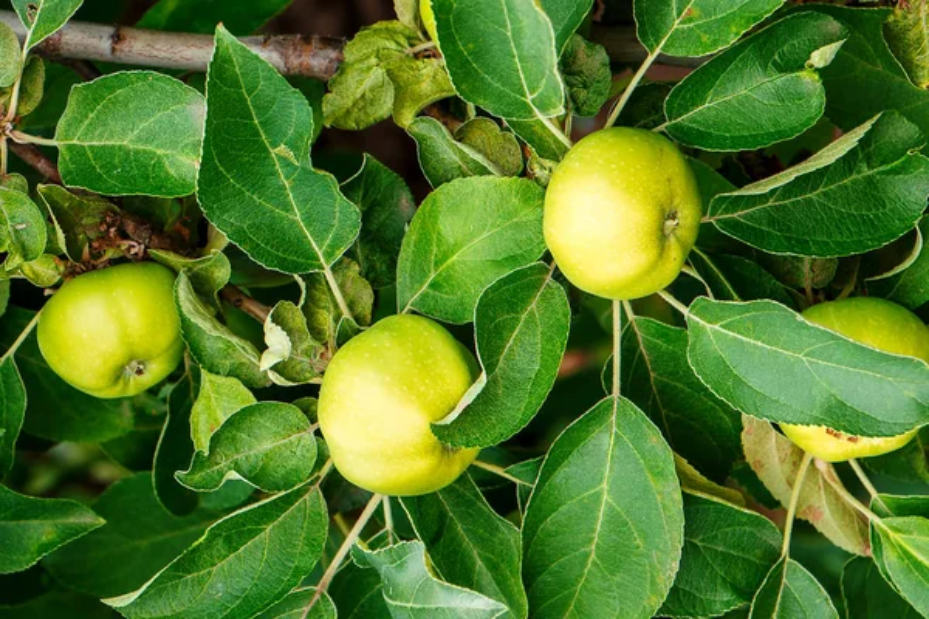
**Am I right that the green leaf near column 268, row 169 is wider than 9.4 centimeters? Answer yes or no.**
no

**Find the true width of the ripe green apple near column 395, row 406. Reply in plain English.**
The ripe green apple near column 395, row 406 measures 6.6 centimeters across.

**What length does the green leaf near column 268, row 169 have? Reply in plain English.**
Lengthwise, the green leaf near column 268, row 169 comes in at around 9.6 centimeters.

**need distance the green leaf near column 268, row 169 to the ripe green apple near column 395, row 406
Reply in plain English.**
The direct distance between the green leaf near column 268, row 169 and the ripe green apple near column 395, row 406 works out to 10.1 centimeters.

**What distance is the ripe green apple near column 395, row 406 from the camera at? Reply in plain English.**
Along the camera's viewing axis, the ripe green apple near column 395, row 406 is 57.2 centimeters out.

